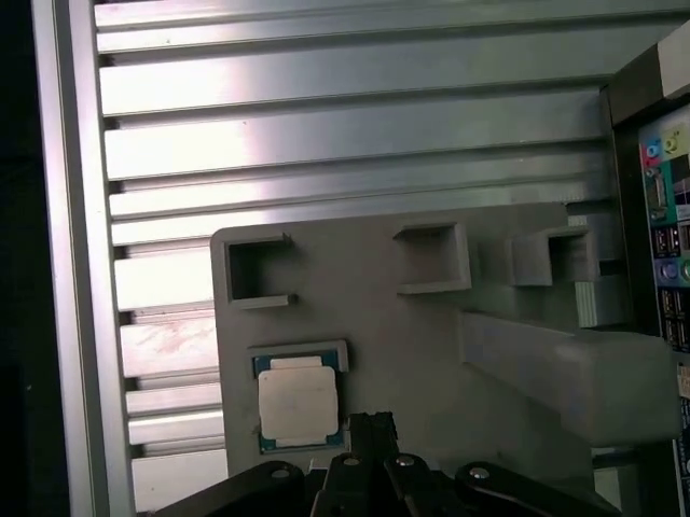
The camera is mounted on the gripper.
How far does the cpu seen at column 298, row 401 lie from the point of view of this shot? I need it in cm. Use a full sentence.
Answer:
The distance from the camera to the cpu seen at column 298, row 401 is 23.6 centimeters.
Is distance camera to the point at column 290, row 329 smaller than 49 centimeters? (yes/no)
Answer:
yes
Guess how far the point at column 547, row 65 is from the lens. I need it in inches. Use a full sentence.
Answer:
The depth of the point at column 547, row 65 is 10.6 inches.
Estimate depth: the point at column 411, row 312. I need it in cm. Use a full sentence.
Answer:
The point at column 411, row 312 has a depth from the camera of 25.5 centimeters.
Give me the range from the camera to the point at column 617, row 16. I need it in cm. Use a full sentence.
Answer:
From where the picture was taken, the point at column 617, row 16 is about 27.3 centimeters away.
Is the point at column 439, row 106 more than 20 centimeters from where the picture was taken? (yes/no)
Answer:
yes
